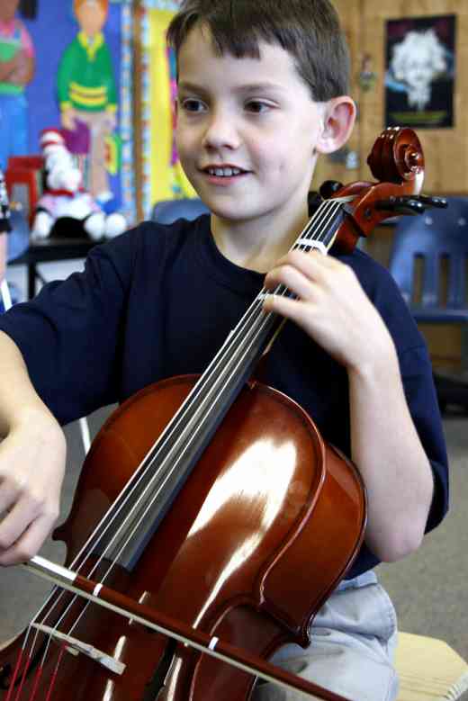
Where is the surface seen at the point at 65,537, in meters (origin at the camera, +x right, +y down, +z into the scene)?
(-0.14, 0.16, 0.76)

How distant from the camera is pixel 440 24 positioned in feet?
12.9

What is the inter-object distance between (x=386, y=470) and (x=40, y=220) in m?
2.44

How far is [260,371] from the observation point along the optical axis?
0.83 meters

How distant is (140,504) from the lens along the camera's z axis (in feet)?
2.27

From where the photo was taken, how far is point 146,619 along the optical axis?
0.58 m

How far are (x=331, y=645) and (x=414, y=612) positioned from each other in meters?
1.10

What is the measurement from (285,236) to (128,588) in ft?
1.28

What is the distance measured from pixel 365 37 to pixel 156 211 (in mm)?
2358

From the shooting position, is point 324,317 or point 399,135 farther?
point 399,135

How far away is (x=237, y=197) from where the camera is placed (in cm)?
82

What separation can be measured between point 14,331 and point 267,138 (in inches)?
11.8

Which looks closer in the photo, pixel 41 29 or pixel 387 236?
pixel 41 29

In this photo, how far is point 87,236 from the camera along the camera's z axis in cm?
311

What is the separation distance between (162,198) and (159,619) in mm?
3299

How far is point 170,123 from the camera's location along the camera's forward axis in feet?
12.4

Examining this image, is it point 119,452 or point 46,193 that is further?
point 46,193

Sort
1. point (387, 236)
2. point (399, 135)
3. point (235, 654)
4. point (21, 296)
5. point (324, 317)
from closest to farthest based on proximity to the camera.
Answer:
point (235, 654)
point (324, 317)
point (399, 135)
point (21, 296)
point (387, 236)

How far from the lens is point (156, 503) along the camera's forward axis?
0.68 m

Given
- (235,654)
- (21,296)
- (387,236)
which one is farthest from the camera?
(387,236)

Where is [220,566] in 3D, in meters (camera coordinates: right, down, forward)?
(-0.01, 0.16, 0.67)

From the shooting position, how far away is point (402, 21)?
4005 millimetres

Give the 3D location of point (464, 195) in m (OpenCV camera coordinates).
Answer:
(0.94, -0.63, 3.67)
